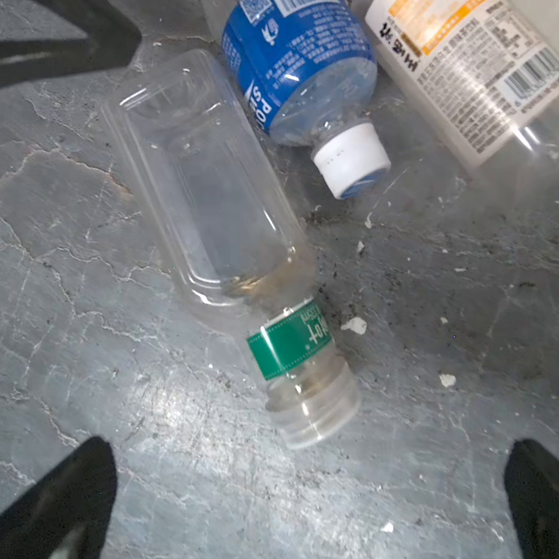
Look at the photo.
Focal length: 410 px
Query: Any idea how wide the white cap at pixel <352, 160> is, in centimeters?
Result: 2.9 centimeters
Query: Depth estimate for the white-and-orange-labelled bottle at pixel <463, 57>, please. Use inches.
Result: 6.8 inches
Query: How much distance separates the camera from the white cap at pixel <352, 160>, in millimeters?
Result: 179 millimeters
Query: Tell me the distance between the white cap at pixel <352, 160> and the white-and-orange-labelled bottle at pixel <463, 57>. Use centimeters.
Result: 6.1 centimeters
